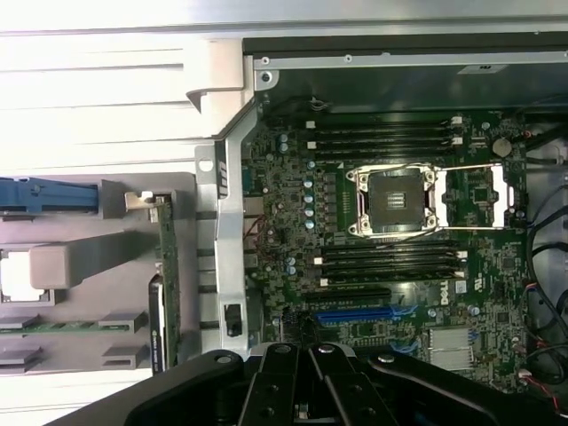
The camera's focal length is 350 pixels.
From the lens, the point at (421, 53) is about 210 mm away.
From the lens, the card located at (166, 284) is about 300 mm away.
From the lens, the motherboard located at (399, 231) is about 362 mm away.
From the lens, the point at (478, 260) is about 368 mm away.
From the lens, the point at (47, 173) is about 368 mm away.
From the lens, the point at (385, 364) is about 100 mm away.
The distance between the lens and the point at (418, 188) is 360 mm.
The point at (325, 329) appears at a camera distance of 365 mm.
